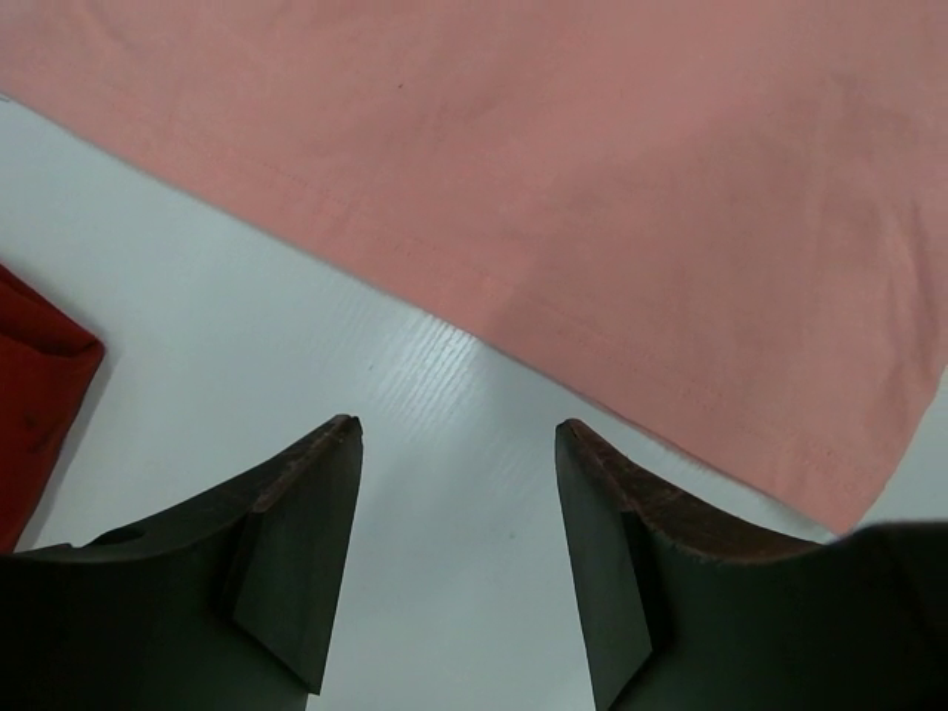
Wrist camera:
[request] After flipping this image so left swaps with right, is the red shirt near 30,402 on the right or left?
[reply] right
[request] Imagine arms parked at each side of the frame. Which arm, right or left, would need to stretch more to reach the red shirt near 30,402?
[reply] right
